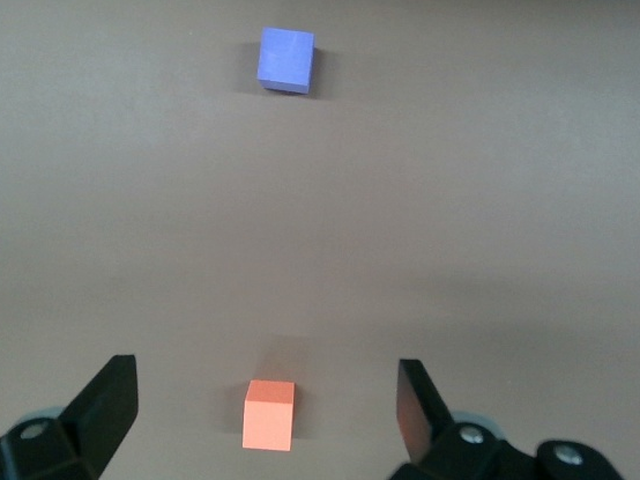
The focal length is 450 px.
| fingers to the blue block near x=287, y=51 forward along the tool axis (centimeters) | 37.6 |
